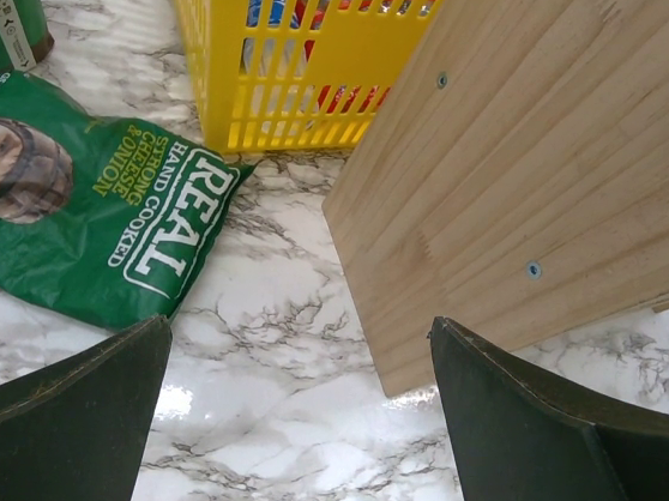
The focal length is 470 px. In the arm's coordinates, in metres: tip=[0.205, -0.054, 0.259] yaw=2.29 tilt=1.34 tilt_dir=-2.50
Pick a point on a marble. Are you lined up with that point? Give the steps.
Marble: at (282, 451)
Going straight down, the gripper lands at: (211, 428)
Gap right in the picture: about 0.056 m
Gap up in the picture: about -0.015 m
Picture right, in the arm's axes = (cos(yaw), sin(yaw)) = (cos(2.29), sin(2.29)) = (-0.659, 0.752)
Picture up, in the arm's axes = (-sin(yaw), cos(yaw)) = (-0.752, -0.659)
Move = gap right * picture right + gap up * picture up = 0.056 * (-0.659, 0.752) + (-0.015) * (-0.752, -0.659) = (-0.026, 0.052) m
Target = tip + move = (0.205, -0.054) + (-0.026, 0.052) = (0.179, -0.002) m
Distance to move = sqrt((-0.026)^2 + 0.052^2) = 0.058 m
Lined up (within 0.02 m)? 0.058 >= 0.02, so no
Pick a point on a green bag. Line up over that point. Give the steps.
Green bag: at (90, 216)
Going straight down, the gripper lands at: (211, 428)
Gap right in the picture: about -0.113 m
Gap up in the picture: about 0.151 m
Picture right, in the arm's axes = (cos(yaw), sin(yaw)) = (cos(2.29), sin(2.29)) = (-0.659, 0.752)
Picture up, in the arm's axes = (-sin(yaw), cos(yaw)) = (-0.752, -0.659)
Move = gap right * picture right + gap up * picture up = -0.113 * (-0.659, 0.752) + 0.151 * (-0.752, -0.659) = (-0.039, -0.184) m
Target = tip + move = (0.205, -0.054) + (-0.039, -0.184) = (0.166, -0.238) m
Distance to move = sqrt((-0.039)^2 + (-0.184)^2) = 0.188 m
Already lined up (within 0.02 m)? 0.188 >= 0.02, so no
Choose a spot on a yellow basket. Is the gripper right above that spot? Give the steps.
Yellow basket: at (313, 85)
Going straight down, the gripper lands at: (211, 428)
Gap right in the picture: about 0.046 m
Gap up in the picture: about 0.262 m
Picture right, in the arm's axes = (cos(yaw), sin(yaw)) = (cos(2.29), sin(2.29)) = (-0.659, 0.752)
Picture up, in the arm's axes = (-sin(yaw), cos(yaw)) = (-0.752, -0.659)
Move = gap right * picture right + gap up * picture up = 0.046 * (-0.659, 0.752) + 0.262 * (-0.752, -0.659) = (-0.227, -0.138) m
Target = tip + move = (0.205, -0.054) + (-0.227, -0.138) = (-0.022, -0.192) m
Distance to move = sqrt((-0.227)^2 + (-0.138)^2) = 0.266 m
Lined up (within 0.02 m)? 0.266 >= 0.02, so no
